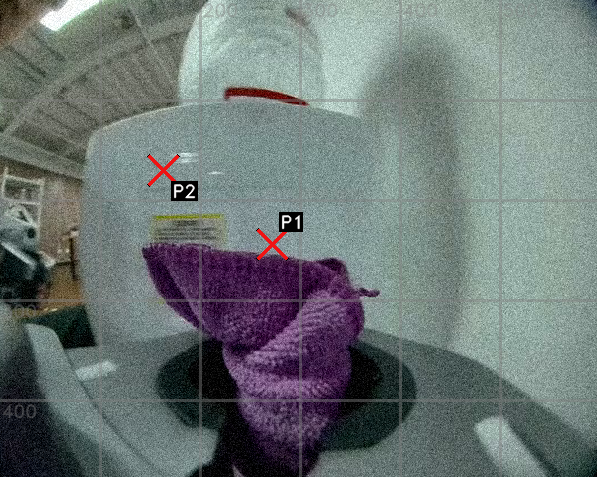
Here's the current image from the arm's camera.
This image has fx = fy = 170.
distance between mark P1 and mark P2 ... 0.113m
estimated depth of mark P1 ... 0.138m
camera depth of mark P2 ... 0.114m
